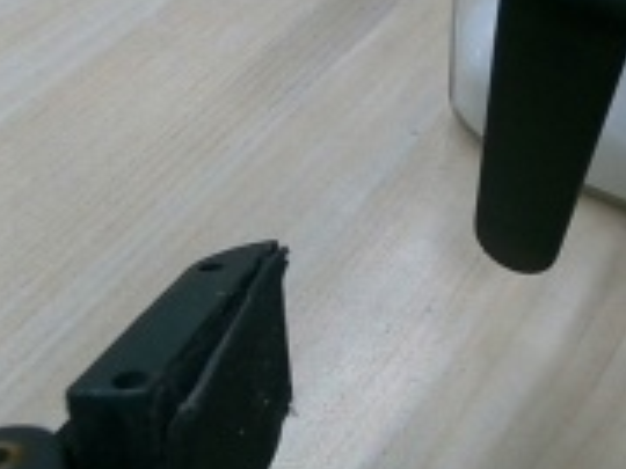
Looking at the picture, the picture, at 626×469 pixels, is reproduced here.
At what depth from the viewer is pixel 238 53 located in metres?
0.196

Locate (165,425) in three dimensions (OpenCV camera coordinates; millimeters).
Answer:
(-12, 16, 68)

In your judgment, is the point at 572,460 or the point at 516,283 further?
the point at 516,283

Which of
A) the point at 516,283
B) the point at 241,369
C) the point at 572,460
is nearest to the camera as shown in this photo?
the point at 241,369

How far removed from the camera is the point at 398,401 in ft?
0.450

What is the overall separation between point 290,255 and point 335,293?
0.013 meters

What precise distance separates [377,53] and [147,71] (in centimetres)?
5.5

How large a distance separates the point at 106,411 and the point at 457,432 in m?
0.080

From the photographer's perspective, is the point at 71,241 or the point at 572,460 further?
the point at 71,241

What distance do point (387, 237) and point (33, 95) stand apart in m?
0.093

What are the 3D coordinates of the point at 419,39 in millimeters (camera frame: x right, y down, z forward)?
(27, -50, 192)

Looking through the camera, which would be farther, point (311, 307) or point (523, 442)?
point (311, 307)

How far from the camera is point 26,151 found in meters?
0.183

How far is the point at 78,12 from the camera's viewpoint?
210 mm

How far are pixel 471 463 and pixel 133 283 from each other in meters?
0.075

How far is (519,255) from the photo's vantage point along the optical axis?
12.8 centimetres

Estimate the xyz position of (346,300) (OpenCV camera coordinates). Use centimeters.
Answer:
(0.7, 1.3, 15.1)

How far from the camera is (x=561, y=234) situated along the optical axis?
0.399 ft

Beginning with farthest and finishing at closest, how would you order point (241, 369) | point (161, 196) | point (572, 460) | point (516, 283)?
point (161, 196) > point (516, 283) > point (572, 460) > point (241, 369)

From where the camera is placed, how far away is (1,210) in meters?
0.174

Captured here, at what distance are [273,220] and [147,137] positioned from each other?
0.126 feet

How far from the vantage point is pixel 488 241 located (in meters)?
0.130

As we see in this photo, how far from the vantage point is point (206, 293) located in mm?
84
